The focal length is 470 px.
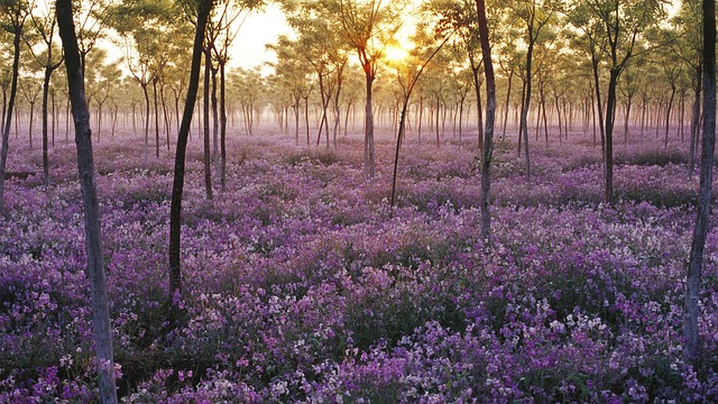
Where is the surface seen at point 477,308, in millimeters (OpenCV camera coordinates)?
(1708, 1530, 6805)

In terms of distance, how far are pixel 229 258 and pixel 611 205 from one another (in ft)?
40.7

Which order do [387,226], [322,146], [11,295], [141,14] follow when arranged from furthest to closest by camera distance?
[322,146], [141,14], [387,226], [11,295]

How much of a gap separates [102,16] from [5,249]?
38.9ft

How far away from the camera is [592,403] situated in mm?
4559

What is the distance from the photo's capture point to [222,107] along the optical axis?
1716 cm

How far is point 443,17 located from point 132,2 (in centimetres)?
1177

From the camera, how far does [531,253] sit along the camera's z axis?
9.41 metres

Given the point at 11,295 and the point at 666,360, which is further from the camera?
the point at 11,295

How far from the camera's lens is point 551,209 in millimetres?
14742

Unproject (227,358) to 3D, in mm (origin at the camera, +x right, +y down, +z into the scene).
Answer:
(-1719, 2041, 6148)

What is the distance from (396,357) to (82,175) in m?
4.04

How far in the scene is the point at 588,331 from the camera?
6.57 metres

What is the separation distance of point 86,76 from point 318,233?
128ft

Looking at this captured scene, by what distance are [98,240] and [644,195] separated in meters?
18.3

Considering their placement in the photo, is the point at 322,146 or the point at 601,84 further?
the point at 601,84

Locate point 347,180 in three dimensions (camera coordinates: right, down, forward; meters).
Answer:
(-0.56, -1.04, 22.44)

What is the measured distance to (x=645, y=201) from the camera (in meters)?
16.0

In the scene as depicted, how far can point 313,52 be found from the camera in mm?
31797

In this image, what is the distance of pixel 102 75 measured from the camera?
45.5 m

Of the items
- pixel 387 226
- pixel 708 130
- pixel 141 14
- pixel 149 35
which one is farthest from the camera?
pixel 149 35

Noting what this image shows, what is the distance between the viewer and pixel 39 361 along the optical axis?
19.5 feet

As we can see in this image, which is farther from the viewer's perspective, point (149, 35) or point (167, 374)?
point (149, 35)
